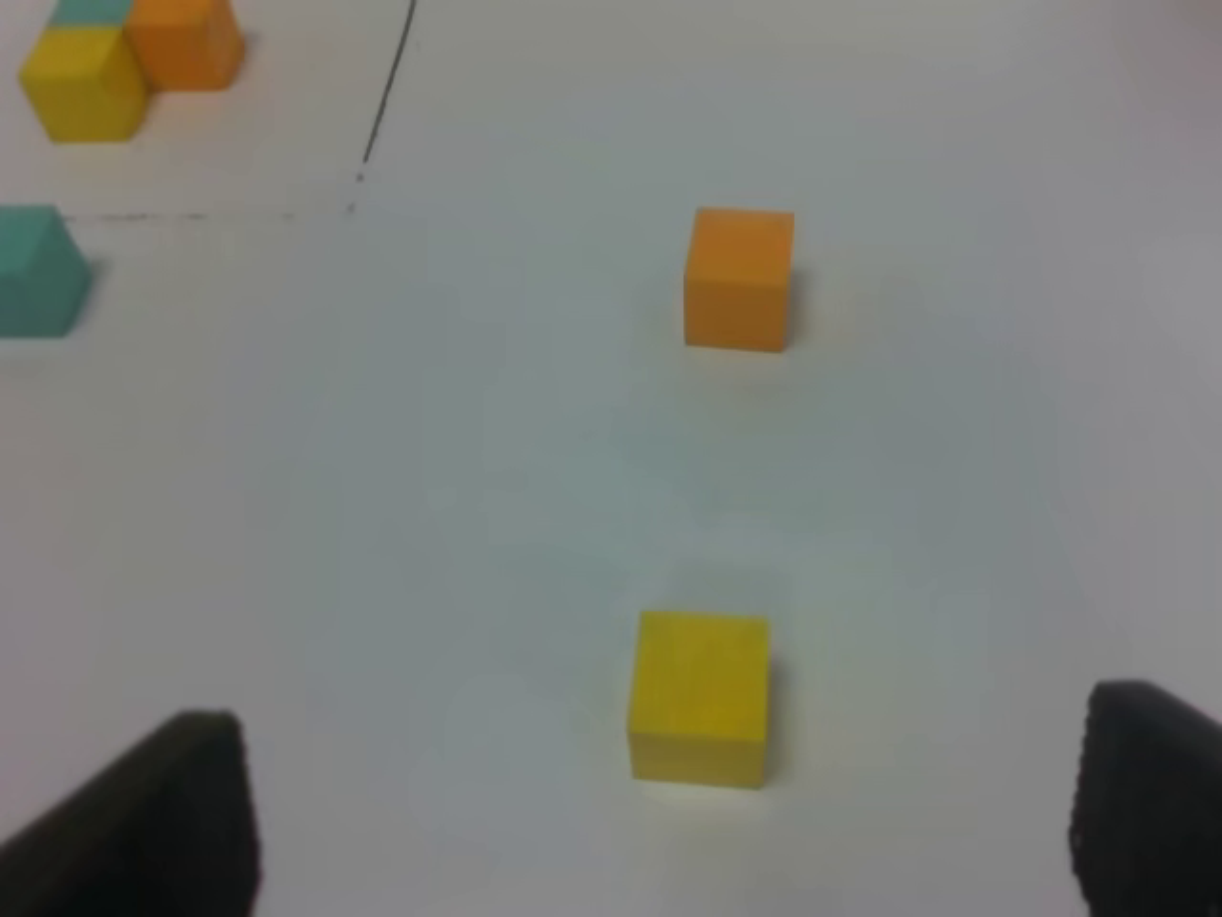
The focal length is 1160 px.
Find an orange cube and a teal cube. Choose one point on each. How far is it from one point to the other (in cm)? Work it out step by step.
Orange cube: pixel (739, 281), depth ≈ 41.1 cm
Teal cube: pixel (39, 274), depth ≈ 44.7 cm
Offset across the image ≈ 26.3 cm
Depth offset = 44.7 − 41.1 = 3.6 cm
Straight-line distance = √(offset across the image² + depth offset²) = √(26.3² + 3.6²) = 26.5 cm
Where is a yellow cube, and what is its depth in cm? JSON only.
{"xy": [701, 698], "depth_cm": 31.5}
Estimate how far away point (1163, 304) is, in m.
0.45
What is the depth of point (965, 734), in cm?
34.8
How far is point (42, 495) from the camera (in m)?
0.41
